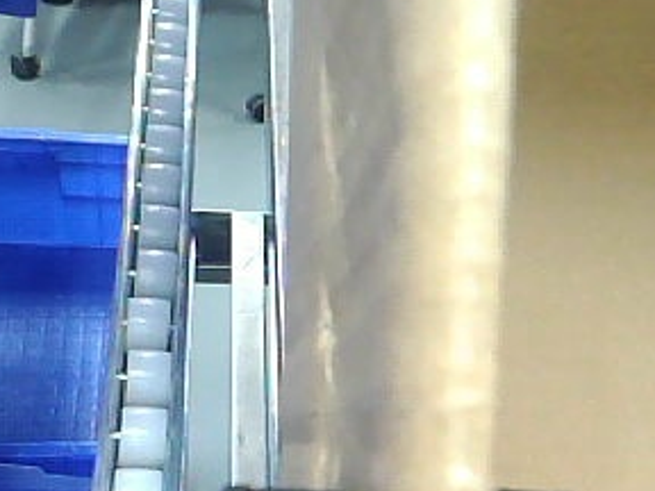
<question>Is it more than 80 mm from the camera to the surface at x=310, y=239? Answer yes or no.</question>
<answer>yes</answer>
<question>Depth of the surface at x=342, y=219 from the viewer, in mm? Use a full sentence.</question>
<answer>The depth of the surface at x=342, y=219 is 120 mm.</answer>
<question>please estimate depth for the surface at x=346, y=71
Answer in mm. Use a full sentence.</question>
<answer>The surface at x=346, y=71 appears at a camera distance of 123 mm.</answer>
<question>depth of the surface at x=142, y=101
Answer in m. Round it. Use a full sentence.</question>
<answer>The camera sees the surface at x=142, y=101 at a depth of 0.74 m.</answer>
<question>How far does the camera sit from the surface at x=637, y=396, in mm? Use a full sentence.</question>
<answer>In camera coordinates, the surface at x=637, y=396 has a depth of 325 mm.</answer>
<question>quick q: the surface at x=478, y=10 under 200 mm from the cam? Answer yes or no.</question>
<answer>yes</answer>
